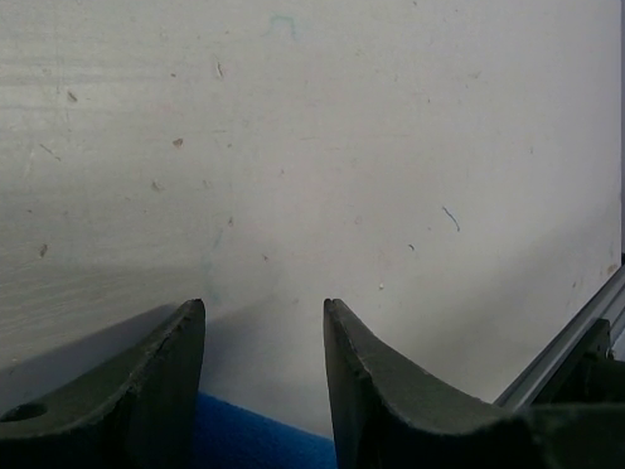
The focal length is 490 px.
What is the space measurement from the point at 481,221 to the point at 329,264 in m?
0.148

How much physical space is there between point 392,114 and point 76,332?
0.167 meters

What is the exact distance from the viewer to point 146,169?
0.458 feet

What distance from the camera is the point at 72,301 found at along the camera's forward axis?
0.411 ft

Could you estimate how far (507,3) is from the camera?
32.8 cm

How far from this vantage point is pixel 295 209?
186 millimetres

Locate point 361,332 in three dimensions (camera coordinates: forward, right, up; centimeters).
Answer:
(11.6, 1.1, -2.3)

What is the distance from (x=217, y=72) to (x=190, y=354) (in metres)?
0.089

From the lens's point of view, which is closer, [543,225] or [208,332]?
[208,332]

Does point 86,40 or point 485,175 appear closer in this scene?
point 86,40

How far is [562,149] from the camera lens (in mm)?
425

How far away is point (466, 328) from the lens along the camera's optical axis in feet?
0.988

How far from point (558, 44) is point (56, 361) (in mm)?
436

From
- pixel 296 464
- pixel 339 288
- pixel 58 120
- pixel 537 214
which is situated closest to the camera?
pixel 58 120

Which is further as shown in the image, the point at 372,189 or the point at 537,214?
the point at 537,214

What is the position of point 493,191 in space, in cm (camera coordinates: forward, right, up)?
(32.2, 11.7, 2.8)

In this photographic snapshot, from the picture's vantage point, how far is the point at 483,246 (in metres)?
0.314

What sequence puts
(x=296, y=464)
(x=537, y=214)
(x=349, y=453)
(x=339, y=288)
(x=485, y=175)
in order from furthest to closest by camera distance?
(x=537, y=214), (x=485, y=175), (x=339, y=288), (x=296, y=464), (x=349, y=453)

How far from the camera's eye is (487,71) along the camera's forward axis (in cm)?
30.8

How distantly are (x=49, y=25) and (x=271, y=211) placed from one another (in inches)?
3.51

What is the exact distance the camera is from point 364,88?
0.215m

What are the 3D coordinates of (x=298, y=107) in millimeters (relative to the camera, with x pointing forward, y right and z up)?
(185, -6, 48)

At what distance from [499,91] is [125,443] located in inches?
12.50
